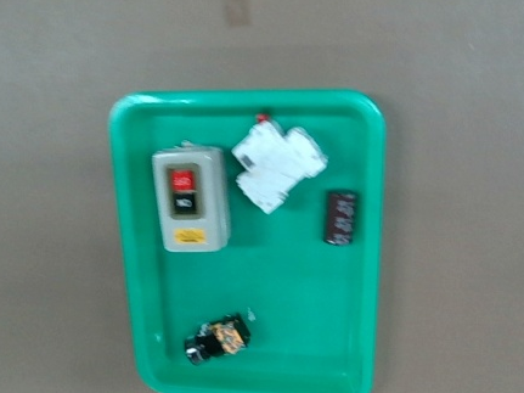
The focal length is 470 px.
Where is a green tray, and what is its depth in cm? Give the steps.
Position in the image: (308, 290)
Opposite edges: (123, 249), (378, 249)
Size in pixels = 378 − 123 = 255 px
Physical size ≈ 26.2 cm
Depth = focal length × physical size ÷ size in pixels = 470 × 26.2 ÷ 255 = 48.3 cm
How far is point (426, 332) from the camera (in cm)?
50.2
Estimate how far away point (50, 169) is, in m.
0.509
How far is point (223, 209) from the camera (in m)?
0.459
